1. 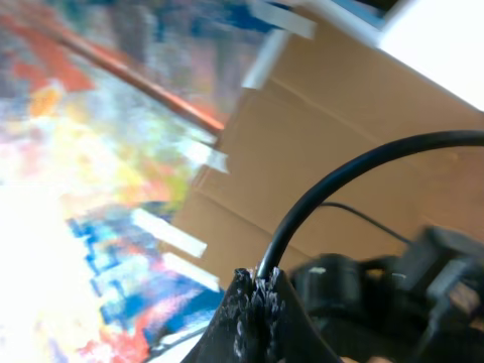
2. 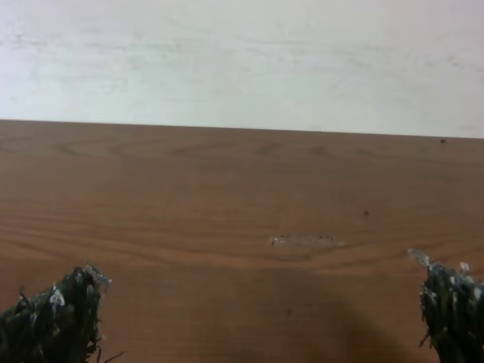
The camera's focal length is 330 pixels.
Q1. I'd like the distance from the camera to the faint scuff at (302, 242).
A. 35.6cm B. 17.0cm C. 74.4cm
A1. A

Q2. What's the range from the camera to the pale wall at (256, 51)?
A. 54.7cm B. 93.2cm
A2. A

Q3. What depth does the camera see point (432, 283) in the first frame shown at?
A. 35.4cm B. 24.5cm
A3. B

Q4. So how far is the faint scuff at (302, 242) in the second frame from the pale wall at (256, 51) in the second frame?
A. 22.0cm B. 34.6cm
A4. B

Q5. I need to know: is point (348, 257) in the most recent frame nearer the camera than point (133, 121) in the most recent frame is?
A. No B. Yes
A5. B

